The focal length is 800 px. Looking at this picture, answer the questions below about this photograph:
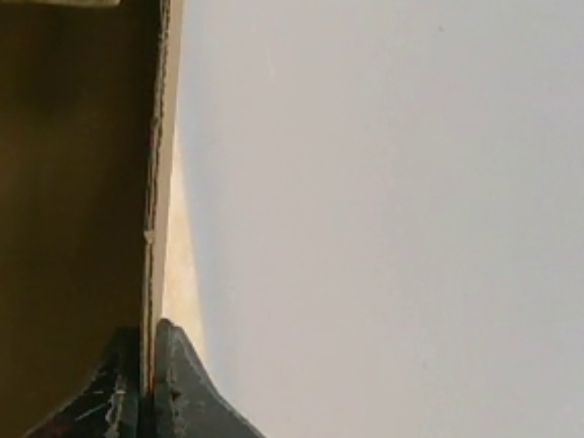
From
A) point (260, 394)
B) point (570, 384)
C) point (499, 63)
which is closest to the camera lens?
point (499, 63)

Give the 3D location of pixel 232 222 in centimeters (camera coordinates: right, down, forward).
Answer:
(-4.6, 0.2, 60.4)

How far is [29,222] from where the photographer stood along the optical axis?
0.19 m

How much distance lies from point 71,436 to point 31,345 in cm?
10.1

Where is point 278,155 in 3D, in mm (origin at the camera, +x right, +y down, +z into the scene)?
(-11, -46, 579)

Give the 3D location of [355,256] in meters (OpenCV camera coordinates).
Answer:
(0.044, 0.027, 0.584)

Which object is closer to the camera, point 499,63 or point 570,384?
point 499,63

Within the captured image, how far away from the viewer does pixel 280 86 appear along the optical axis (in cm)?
56.4

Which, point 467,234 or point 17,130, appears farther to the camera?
point 467,234

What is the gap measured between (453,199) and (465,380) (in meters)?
0.13

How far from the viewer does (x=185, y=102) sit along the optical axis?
0.59 metres

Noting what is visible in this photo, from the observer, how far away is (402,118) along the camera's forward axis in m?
0.55

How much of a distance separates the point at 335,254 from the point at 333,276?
1.8 centimetres

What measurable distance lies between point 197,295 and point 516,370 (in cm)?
23.4

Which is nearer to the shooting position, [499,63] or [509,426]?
[499,63]

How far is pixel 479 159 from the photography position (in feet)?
1.78

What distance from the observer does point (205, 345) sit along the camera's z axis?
0.63m

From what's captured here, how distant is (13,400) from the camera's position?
18.2 cm

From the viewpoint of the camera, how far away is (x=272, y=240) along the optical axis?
23.59 inches

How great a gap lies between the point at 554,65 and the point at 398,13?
10.0 cm

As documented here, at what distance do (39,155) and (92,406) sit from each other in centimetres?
10.2

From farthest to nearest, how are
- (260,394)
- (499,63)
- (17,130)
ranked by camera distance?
(260,394) → (499,63) → (17,130)

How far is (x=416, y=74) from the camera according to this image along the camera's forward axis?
0.54 meters
